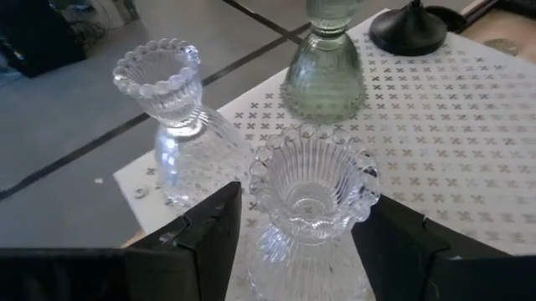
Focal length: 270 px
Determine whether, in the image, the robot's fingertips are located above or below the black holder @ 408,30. below
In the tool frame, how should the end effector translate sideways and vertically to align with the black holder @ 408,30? right: 11.4 centimetres / up: 7.7 centimetres
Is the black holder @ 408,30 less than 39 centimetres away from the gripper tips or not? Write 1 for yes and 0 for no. 1
